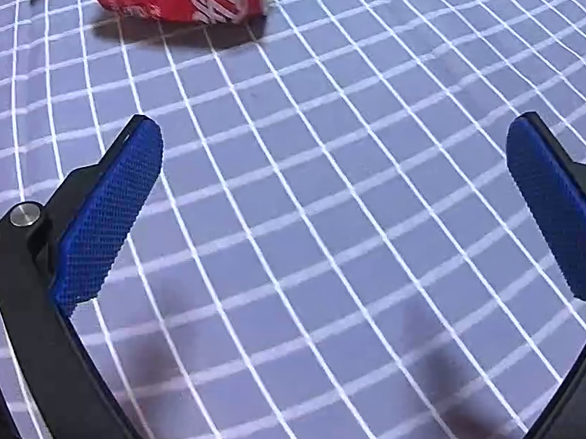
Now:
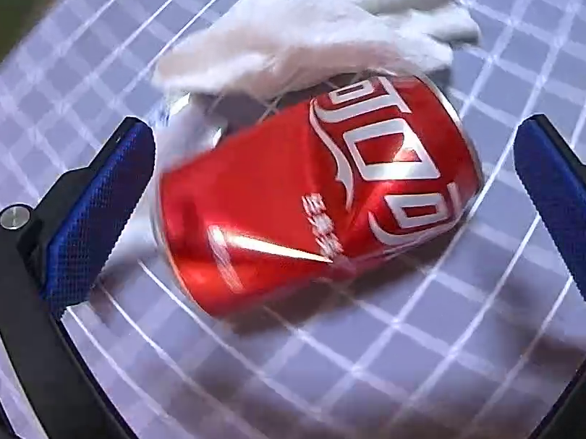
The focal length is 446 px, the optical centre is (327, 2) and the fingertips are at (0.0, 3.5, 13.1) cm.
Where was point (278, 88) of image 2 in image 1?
out of view
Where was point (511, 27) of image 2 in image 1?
out of view
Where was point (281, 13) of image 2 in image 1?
out of view
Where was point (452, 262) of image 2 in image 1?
[231, 54]
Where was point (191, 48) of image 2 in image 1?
out of view
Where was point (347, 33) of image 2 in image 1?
out of view
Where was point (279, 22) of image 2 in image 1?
out of view
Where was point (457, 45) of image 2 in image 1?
out of view
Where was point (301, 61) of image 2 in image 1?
out of view
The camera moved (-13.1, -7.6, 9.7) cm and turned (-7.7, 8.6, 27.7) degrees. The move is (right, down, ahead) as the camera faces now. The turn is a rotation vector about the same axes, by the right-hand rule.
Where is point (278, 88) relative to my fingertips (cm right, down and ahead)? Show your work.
Match in image 1: out of view, so can't triangulate
Depth ≈ 18.3 cm
Right of the camera = (x − centre x) × depth ÷ focal length = (278 − 327) × 18.3 ÷ 446 = -2.0 cm
Down from the camera = (y − centre y) × depth ÷ focal length = (88 − 2) × 18.3 ÷ 446 = 3.5 cm
Offset = (right, down, depth) − fingertips = (-2.0, 3.5, 18.3) − (0.0, 3.5, 13.1) = (-2.0, 0.0, 5.2) cm
Would the fingertips close on that exact spot? no
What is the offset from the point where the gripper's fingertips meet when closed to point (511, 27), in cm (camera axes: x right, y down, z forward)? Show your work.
Match in image 1: out of view, so can't triangulate
Depth ≈ 21.8 cm
Right of the camera ≈ 9.6 cm
Down from the camera ≈ 1.3 cm
Offset = (right, down, depth) − fingertips = (9.6, 1.3, 21.8) − (0.0, 3.5, 13.1) = (9.6, -2.2, 8.7) cm
Would the fingertips close on that exact spot? no
